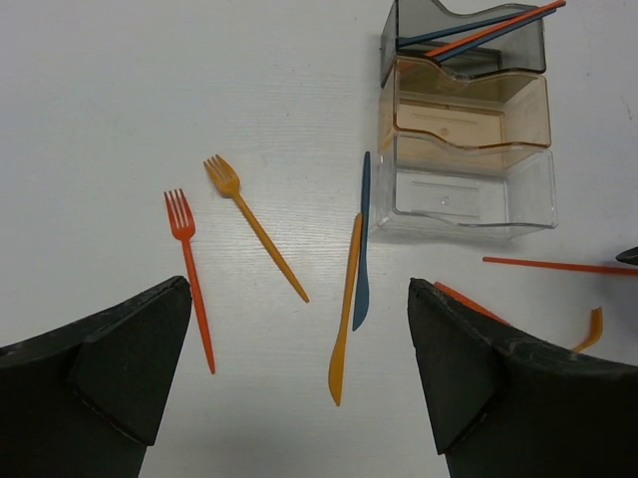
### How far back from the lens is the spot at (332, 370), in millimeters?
376

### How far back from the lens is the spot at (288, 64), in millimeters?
437

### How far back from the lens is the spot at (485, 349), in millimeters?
81

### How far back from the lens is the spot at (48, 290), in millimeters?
362

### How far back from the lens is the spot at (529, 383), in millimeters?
64

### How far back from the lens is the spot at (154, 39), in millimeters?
425

